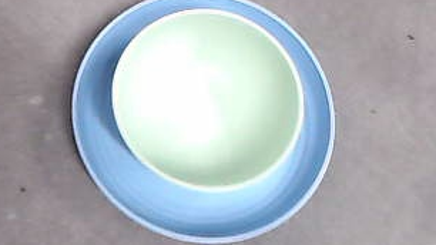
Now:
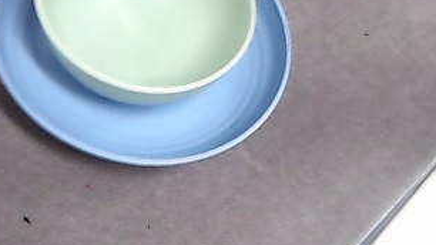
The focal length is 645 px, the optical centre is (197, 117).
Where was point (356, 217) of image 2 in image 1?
out of view
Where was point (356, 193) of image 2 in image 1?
out of view
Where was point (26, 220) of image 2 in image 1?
out of view
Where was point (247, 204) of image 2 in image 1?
out of view
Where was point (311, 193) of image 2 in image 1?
out of view
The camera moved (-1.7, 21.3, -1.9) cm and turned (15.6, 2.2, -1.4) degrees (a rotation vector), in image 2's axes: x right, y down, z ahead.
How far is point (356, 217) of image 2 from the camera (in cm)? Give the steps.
In image 1: out of view, so can't triangulate
Depth by eye ≈ 43.9 cm
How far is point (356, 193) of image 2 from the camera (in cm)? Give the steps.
In image 1: out of view, so can't triangulate
Depth by eye ≈ 45.1 cm
